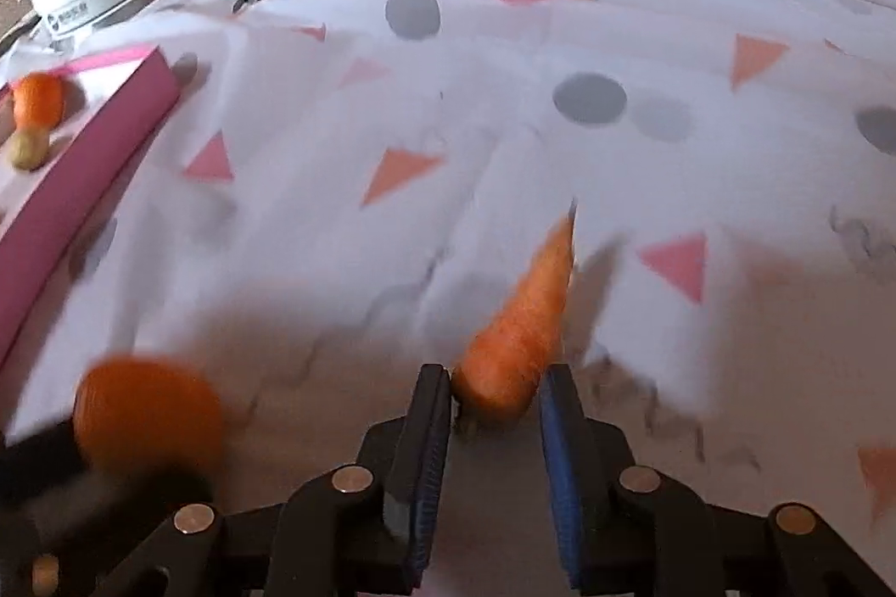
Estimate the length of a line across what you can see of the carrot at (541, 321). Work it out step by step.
True size ≈ 1.8 cm
Edge pixels: (506, 299), (563, 335)
Size in the image = √((563 - 506)² + (335 - 299)²) = 67 px
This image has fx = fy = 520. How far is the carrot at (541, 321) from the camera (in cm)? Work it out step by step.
Depth = focal length · true size / size in the image = 520 · 1.8 / 67 = 14.0 cm
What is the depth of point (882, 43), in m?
0.235
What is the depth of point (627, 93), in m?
0.212
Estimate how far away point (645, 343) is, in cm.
14.2
